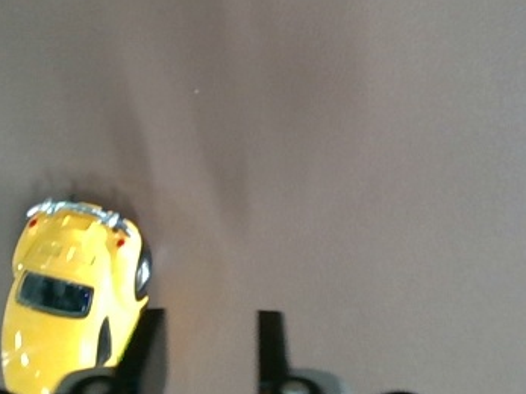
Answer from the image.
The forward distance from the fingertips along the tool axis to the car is 3.3 centimeters.
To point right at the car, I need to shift 4.5 centimeters left and 1.5 centimeters up.
